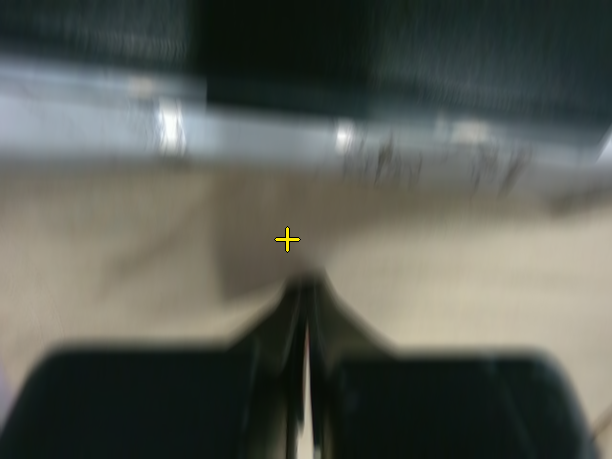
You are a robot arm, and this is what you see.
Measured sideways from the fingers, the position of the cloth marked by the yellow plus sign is 0.006 m to the left.
